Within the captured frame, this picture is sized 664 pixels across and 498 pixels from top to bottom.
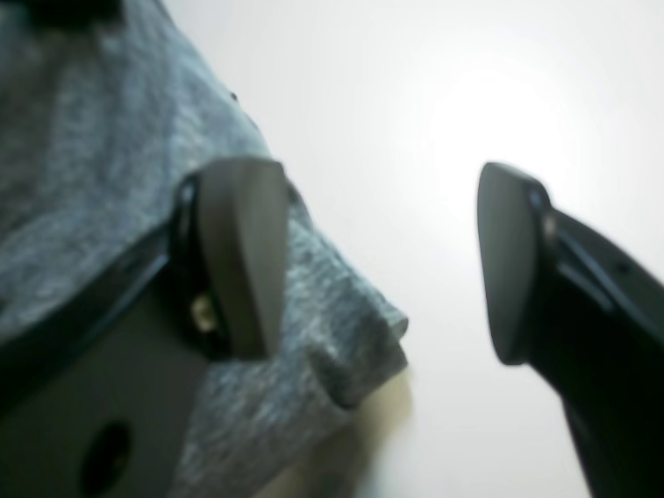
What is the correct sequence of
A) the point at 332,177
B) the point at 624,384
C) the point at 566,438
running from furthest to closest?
1. the point at 332,177
2. the point at 566,438
3. the point at 624,384

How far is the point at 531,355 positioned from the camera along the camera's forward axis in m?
0.09

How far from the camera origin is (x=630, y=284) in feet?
0.22

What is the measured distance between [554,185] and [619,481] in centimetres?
15.1

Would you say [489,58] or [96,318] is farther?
[489,58]

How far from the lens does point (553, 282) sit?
0.248 feet

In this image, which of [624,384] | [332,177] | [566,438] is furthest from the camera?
[332,177]

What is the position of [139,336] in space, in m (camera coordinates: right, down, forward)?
(-0.027, 0.012, 0.073)

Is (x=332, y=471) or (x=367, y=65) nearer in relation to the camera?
(x=332, y=471)

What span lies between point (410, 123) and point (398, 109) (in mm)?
13

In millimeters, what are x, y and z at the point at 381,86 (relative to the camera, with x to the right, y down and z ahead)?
(28, -89, 259)

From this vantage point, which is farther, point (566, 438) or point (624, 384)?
point (566, 438)

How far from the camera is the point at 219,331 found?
9.0cm

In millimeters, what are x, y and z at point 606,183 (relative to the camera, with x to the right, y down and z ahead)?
(114, -27, 187)

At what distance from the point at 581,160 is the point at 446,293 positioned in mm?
83

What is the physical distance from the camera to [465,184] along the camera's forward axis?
21.1 cm

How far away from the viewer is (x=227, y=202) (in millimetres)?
79

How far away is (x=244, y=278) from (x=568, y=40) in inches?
8.96

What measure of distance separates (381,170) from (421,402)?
0.361 feet

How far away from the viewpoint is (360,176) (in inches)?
9.21

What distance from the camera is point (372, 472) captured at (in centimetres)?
17.1

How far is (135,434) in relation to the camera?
0.243 feet

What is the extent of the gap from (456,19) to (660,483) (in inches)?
10.33
